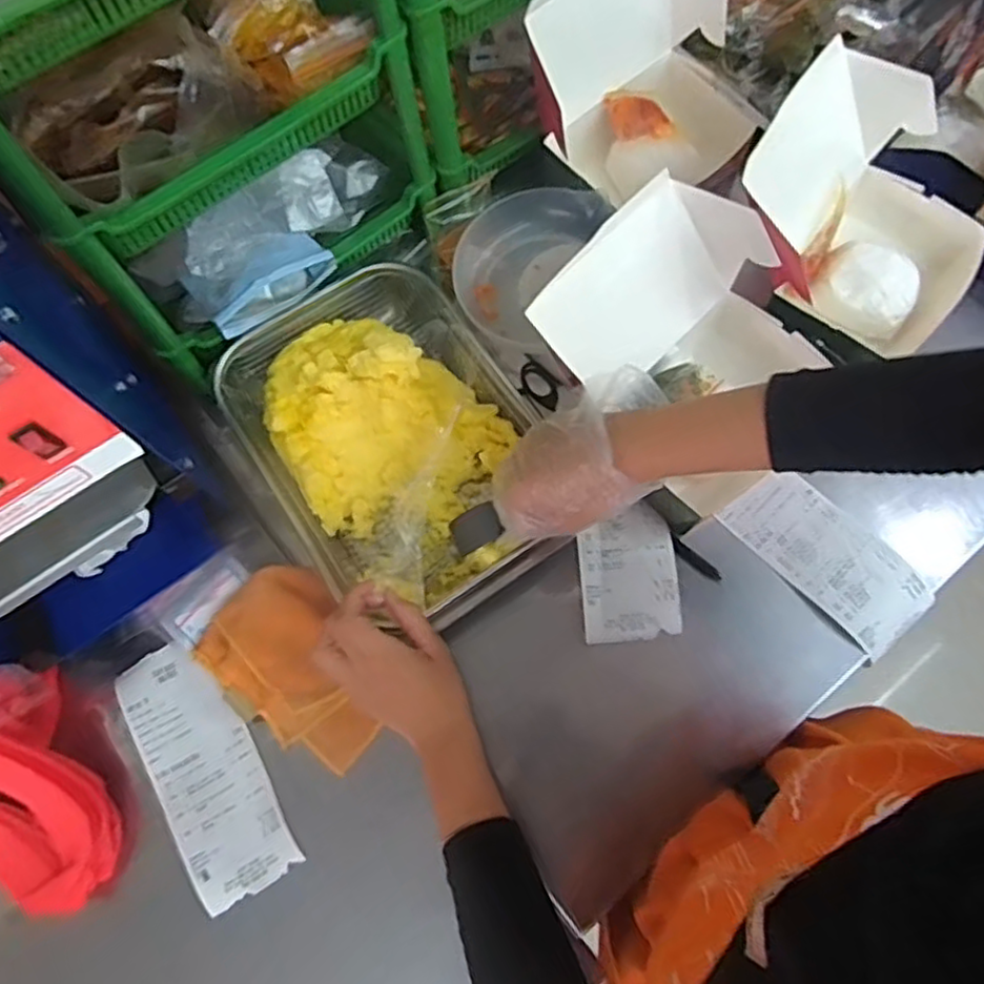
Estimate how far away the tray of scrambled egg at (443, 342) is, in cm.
60.0
